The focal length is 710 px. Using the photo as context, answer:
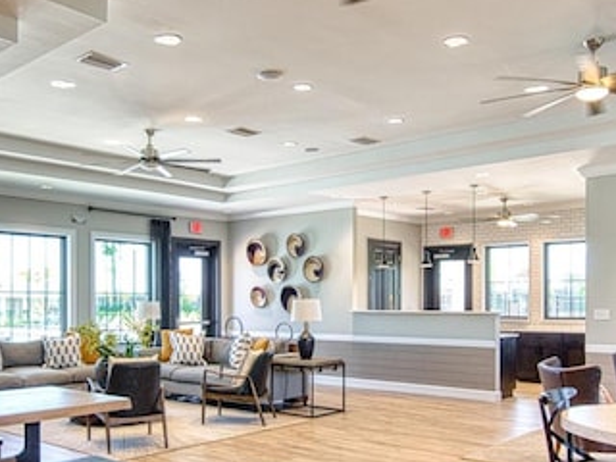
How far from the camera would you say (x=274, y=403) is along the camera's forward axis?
26.0 ft

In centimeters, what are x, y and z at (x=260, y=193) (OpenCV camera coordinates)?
(-71, -55, 1038)

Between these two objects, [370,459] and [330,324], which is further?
[330,324]

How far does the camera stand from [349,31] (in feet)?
15.4

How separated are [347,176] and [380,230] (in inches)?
109

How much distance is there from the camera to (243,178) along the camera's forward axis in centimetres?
1037

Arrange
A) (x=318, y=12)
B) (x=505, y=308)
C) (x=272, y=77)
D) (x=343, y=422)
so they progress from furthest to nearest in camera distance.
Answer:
(x=505, y=308)
(x=343, y=422)
(x=272, y=77)
(x=318, y=12)

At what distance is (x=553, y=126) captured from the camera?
274 inches

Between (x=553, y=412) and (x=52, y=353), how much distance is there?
6436 mm

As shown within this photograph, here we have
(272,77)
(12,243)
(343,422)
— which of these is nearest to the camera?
(272,77)

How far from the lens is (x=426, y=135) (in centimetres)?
781

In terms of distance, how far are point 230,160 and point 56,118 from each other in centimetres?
285

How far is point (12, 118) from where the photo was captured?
22.2ft

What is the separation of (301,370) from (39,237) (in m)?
4.26

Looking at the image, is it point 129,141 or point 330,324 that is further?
point 330,324

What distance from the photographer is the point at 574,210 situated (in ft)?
38.2

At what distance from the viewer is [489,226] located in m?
12.6

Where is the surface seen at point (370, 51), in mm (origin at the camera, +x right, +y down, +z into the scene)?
(437, -1277, 5074)

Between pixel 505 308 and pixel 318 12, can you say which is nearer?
pixel 318 12

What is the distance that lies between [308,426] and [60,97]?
13.2ft

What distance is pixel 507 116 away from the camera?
697 cm

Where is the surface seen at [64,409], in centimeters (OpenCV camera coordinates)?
(-129, 95, 366)

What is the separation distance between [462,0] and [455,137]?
11.4 feet
